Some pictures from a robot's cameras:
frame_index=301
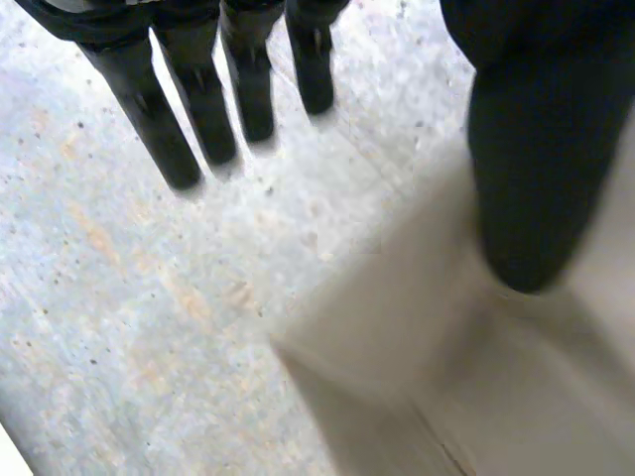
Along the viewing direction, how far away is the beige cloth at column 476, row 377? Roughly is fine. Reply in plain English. The camera is separated from the beige cloth at column 476, row 377 by 47 cm.
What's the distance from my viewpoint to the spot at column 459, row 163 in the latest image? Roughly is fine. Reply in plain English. As far as I can tell, the spot at column 459, row 163 in the latest image is 51 cm from the camera.
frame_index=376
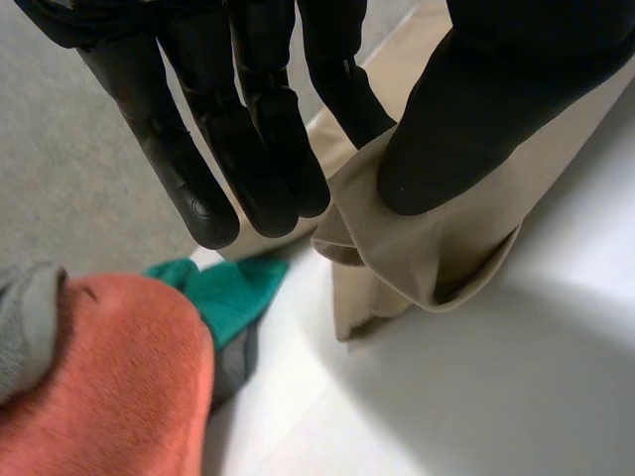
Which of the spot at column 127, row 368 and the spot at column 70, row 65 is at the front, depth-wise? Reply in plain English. In the comparison between the spot at column 127, row 368 and the spot at column 70, row 65, the closer to the camera is the spot at column 127, row 368.
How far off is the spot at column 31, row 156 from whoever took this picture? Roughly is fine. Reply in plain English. Along the camera's viewing axis, the spot at column 31, row 156 is 59 cm out.
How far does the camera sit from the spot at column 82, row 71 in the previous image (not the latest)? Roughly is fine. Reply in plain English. The distance between the lens and the spot at column 82, row 71 in the previous image (not the latest) is 56 cm.
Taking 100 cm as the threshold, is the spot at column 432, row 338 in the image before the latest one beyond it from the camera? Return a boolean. False
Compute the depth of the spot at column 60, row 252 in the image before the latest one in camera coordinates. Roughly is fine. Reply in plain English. The range from the camera to the spot at column 60, row 252 in the image before the latest one is 51 cm.
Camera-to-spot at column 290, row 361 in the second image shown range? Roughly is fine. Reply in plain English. The range from the camera to the spot at column 290, row 361 in the second image shown is 25 cm.
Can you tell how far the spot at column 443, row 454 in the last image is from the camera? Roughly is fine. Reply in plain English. The estimated depth of the spot at column 443, row 454 in the last image from the camera is 15 cm.
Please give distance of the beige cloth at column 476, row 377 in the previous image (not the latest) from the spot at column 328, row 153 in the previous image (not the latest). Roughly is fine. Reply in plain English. Measured point to point, the beige cloth at column 476, row 377 in the previous image (not the latest) and the spot at column 328, row 153 in the previous image (not the latest) are 34 cm apart.
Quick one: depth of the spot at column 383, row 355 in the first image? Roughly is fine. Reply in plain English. The scene depth at the spot at column 383, row 355 in the first image is 47 cm.
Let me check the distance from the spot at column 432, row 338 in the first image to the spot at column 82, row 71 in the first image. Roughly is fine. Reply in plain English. A straight line from the spot at column 432, row 338 in the first image to the spot at column 82, row 71 in the first image would be 61 cm long.
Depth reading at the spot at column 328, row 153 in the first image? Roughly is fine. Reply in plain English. The spot at column 328, row 153 in the first image is at a depth of 52 cm.
